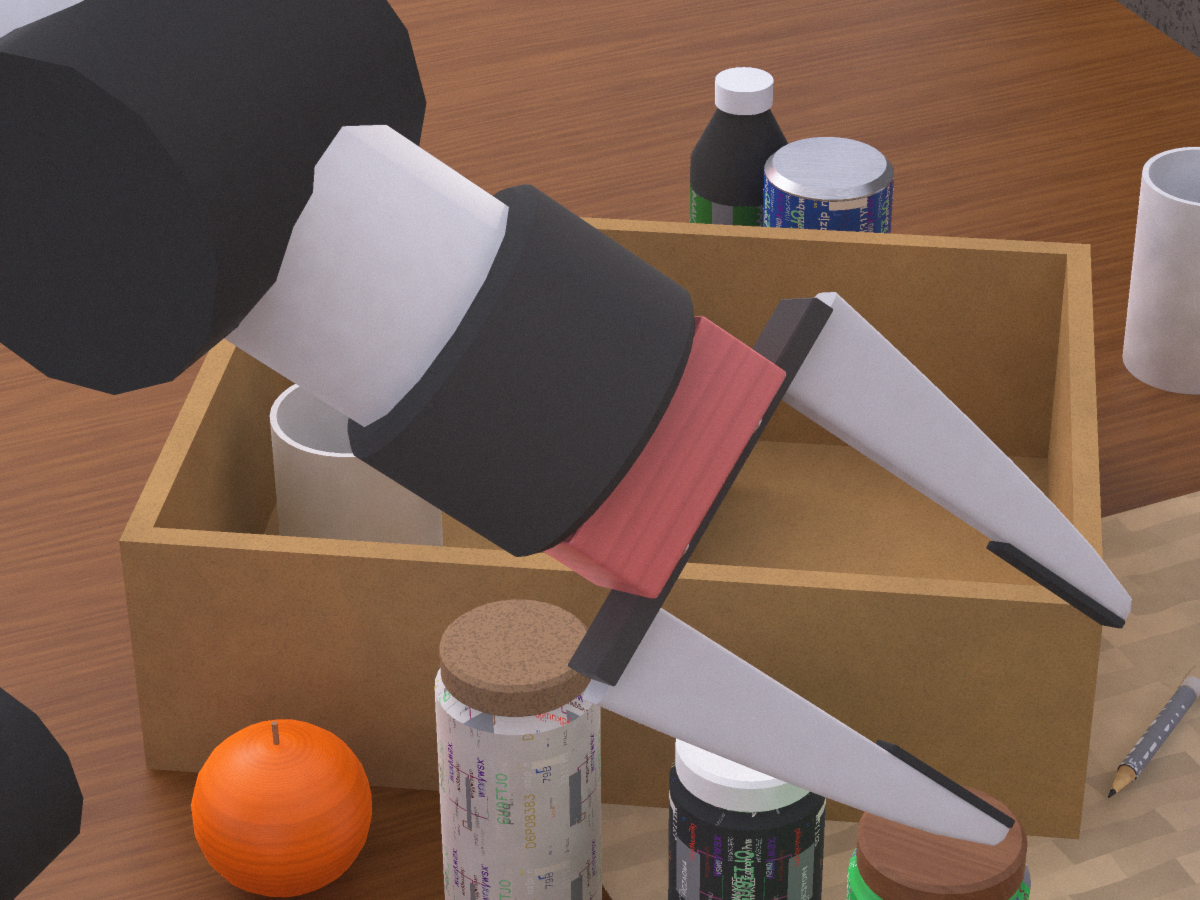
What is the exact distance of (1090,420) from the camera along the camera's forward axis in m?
1.234

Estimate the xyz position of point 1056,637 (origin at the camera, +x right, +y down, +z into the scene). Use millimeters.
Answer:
(182, 75, 1129)

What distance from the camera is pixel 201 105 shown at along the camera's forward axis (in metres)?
0.588

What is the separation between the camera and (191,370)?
4.950 feet

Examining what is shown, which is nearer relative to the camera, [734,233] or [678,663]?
[678,663]

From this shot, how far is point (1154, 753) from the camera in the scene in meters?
1.224

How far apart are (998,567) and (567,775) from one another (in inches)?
13.34

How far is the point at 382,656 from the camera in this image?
3.863 feet

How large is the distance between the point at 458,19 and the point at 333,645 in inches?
31.46

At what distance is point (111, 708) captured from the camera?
49.76 inches

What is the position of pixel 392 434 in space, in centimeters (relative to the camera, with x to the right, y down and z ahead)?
(-4.6, -0.3, 63.1)

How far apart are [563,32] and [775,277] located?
20.81 inches

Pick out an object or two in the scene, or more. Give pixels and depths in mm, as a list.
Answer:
- jar [517, 757]: 1068 mm

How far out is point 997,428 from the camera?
1.418 meters

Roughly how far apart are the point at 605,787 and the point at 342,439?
230 mm

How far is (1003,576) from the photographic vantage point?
4.389 feet

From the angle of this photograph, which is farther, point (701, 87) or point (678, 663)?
point (701, 87)
